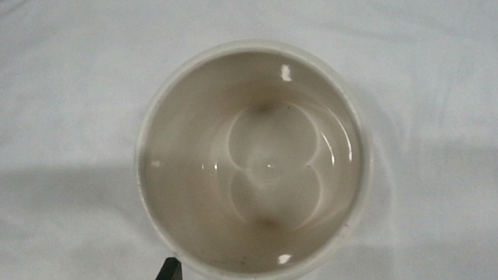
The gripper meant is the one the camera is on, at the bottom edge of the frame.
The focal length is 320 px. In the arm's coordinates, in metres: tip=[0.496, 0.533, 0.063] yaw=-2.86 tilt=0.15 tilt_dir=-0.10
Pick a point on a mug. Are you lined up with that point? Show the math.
Mug: at (253, 159)
Going straight down, the gripper lands at: (217, 273)
Gap right in the picture ≈ 0.016 m
Gap up in the picture ≈ 0.056 m
Picture right, in the arm's axes = (cos(yaw), sin(yaw)) = (cos(-2.86), sin(-2.86)) = (-0.961, -0.278)
Picture up, in the arm's axes = (-sin(yaw), cos(yaw)) = (0.278, -0.961)
Move = gap right * picture right + gap up * picture up = 0.016 * (-0.961, -0.278) + 0.056 * (0.278, -0.961) = (0.000, -0.058) m
New position = tip + move = (0.496, 0.533) + (0.000, -0.058) = (0.496, 0.475) m
Distance to move = sqrt(0.000^2 + (-0.058)^2) = 0.058 m
Lined up (within 0.02 m)? 0.058 >= 0.02, so no
